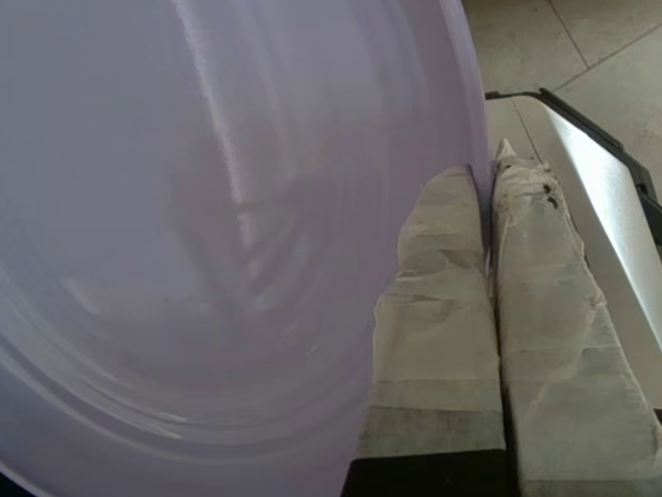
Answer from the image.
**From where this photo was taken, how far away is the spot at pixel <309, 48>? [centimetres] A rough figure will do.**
16 cm

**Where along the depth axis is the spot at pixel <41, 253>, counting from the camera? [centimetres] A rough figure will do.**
22 cm

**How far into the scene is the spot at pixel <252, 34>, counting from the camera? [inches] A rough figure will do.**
7 in

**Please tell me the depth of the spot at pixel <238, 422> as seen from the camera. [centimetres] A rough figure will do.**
20 cm

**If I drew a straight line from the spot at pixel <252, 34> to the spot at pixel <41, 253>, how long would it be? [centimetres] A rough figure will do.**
10 cm

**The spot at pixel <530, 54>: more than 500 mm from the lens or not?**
yep

